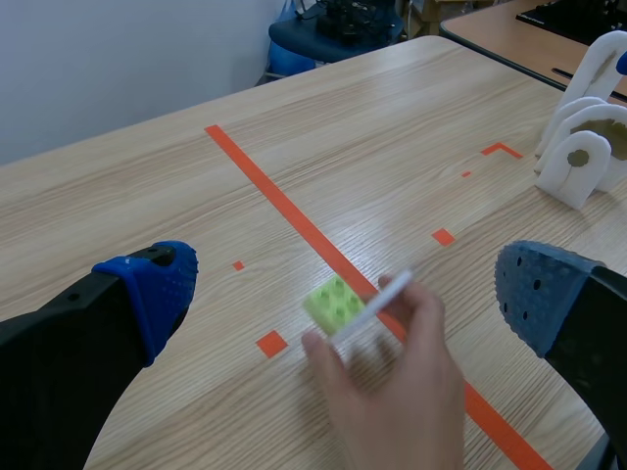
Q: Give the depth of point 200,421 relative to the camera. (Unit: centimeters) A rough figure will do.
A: 29 centimeters
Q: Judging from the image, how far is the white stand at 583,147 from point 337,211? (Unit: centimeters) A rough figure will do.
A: 28 centimeters
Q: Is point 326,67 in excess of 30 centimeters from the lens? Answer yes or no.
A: Yes
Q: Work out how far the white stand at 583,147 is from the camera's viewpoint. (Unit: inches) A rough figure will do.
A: 16 inches
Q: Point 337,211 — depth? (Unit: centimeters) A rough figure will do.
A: 44 centimeters
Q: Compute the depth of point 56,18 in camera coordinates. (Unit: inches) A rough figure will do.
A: 39 inches
